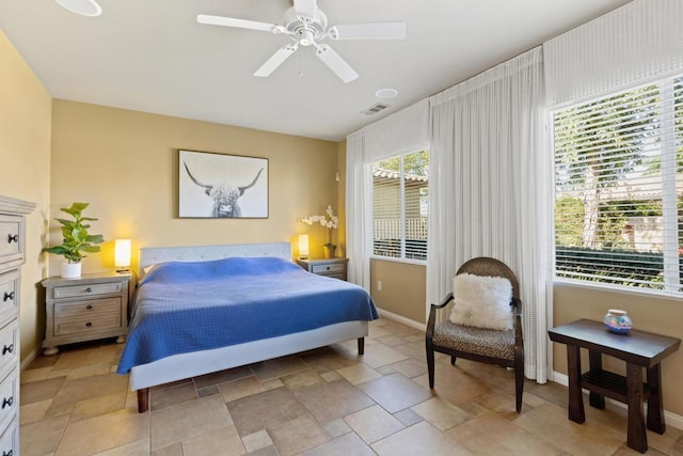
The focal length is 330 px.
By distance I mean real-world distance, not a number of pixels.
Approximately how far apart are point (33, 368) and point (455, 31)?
450 centimetres

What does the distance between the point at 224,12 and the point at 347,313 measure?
2.56m

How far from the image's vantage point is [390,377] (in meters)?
2.73

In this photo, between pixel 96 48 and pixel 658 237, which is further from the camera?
pixel 96 48

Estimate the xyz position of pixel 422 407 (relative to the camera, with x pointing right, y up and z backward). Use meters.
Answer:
(0.56, -1.25, -2.28)

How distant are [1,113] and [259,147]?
9.01 feet

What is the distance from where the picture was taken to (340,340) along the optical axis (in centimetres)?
308

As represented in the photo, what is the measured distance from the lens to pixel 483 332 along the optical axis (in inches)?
99.0

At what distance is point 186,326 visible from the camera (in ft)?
7.77

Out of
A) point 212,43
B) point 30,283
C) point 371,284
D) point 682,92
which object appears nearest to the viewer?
point 682,92

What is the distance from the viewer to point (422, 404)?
2316 millimetres

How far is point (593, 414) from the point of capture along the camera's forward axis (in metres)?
2.17

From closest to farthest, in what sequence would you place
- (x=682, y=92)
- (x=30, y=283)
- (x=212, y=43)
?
(x=682, y=92) < (x=212, y=43) < (x=30, y=283)

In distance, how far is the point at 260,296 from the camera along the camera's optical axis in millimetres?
2816

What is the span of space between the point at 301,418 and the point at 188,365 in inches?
36.4

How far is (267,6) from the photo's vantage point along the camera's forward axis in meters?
2.16

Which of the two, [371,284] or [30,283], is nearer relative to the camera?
[30,283]

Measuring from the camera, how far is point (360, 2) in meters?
2.13

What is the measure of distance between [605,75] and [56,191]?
5.22 m

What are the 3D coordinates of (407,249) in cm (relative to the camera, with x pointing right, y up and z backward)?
(85, -28, -423)

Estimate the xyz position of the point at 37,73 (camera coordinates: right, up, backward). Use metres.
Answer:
(-2.82, 1.44, -3.04)

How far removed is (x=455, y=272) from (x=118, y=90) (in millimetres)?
3958

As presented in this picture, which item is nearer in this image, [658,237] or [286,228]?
[658,237]
